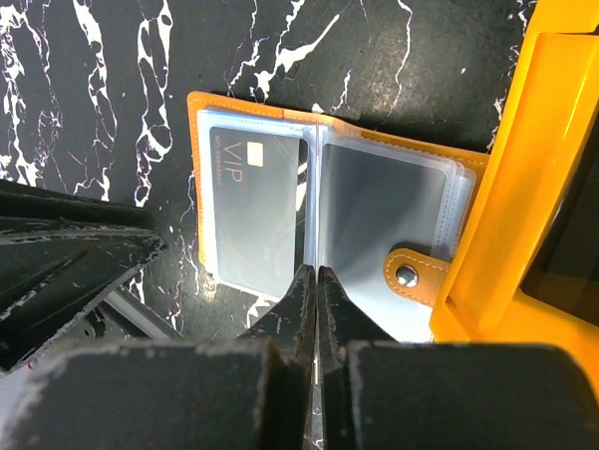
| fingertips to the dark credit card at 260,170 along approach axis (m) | 0.056 |
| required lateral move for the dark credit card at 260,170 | left |
